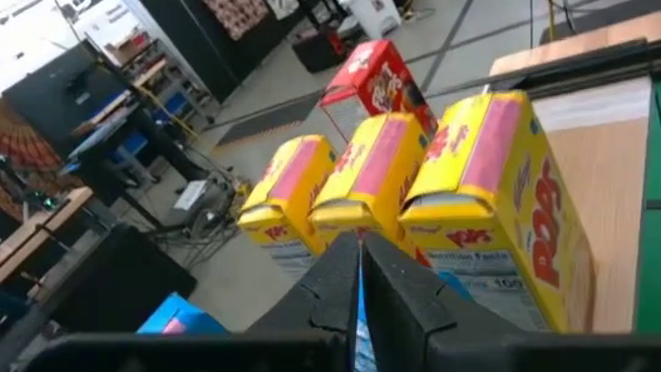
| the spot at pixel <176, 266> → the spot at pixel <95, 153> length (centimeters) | 136.5 |
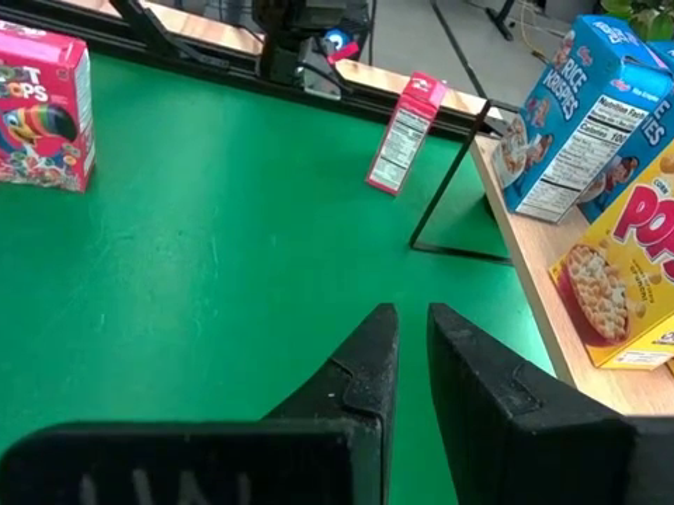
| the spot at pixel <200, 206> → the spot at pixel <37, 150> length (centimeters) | 13.3 |
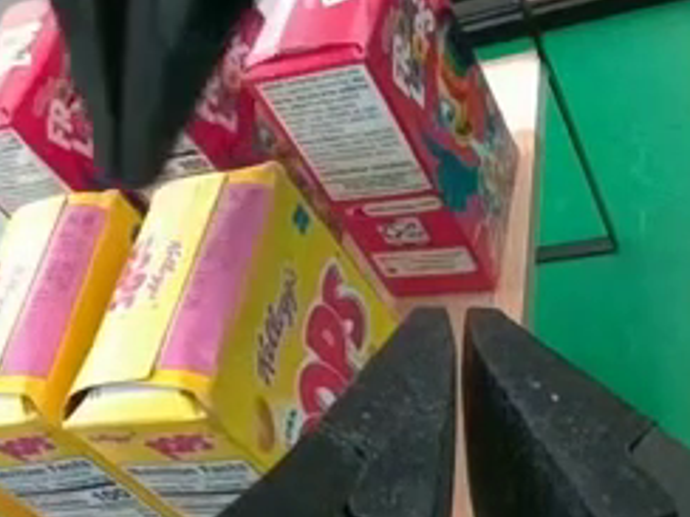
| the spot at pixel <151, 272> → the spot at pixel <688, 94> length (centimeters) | 43.3 |
